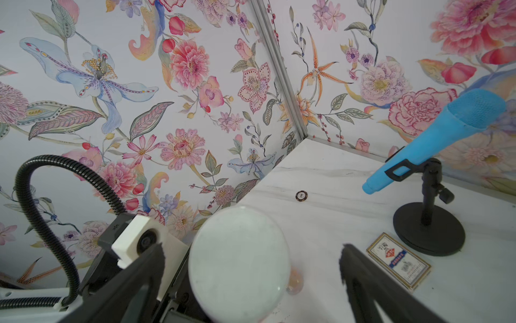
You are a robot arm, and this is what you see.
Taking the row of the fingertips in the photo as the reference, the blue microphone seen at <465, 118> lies above it.
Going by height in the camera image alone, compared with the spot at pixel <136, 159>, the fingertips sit lower.
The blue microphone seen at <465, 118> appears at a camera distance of 23.1 cm.
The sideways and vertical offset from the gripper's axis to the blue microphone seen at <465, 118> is 27.2 cm right and 2.3 cm up.
